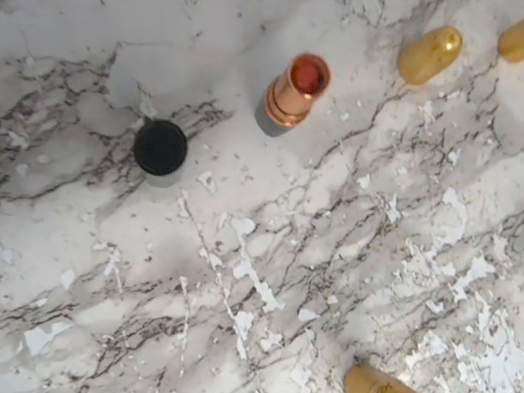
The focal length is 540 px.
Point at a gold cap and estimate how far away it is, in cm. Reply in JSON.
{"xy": [432, 53], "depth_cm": 24.4}
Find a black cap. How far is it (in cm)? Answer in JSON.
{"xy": [167, 133], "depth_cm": 19.6}
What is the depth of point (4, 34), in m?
0.23
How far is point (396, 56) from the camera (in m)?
0.27
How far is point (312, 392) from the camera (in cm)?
24.4
